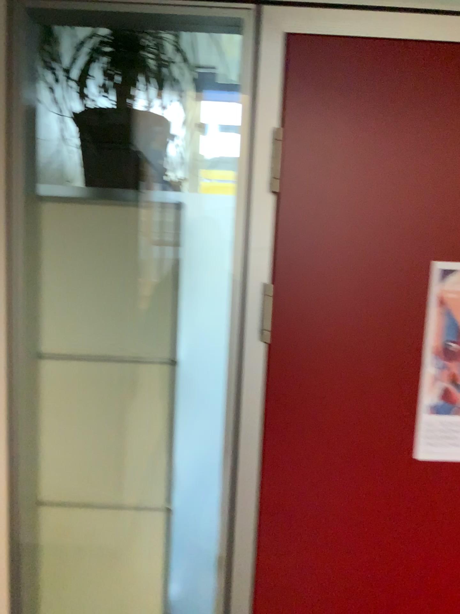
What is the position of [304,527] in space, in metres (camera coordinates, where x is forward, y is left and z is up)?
(1.09, -0.16, -0.49)

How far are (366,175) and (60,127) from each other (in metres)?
0.77

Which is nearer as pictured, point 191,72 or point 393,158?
point 393,158

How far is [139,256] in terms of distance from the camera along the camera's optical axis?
3.72ft

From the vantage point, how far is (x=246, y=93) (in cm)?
101

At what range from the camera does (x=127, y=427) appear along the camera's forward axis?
46.5 inches

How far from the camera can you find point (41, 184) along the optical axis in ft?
3.76

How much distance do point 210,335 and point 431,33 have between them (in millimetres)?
748

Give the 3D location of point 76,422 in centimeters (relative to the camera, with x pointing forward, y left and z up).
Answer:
(118, 35, -28)

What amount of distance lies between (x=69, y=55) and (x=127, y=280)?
60cm

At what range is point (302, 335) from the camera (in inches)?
41.2

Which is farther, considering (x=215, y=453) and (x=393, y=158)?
(x=215, y=453)

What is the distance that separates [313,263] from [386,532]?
59cm

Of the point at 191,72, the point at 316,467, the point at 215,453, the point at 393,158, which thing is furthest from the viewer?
the point at 191,72

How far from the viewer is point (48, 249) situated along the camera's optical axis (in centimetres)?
112

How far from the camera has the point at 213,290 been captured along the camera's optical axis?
112cm

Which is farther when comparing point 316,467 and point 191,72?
point 191,72

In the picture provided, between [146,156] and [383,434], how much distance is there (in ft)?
2.79

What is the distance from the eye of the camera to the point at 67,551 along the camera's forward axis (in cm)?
121

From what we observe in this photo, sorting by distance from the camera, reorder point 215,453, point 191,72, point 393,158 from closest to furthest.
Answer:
point 393,158, point 215,453, point 191,72

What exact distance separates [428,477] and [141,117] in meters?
1.05

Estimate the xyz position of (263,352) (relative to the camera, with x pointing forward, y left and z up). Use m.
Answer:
(1.04, -0.07, -0.11)

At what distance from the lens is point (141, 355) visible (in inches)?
45.8
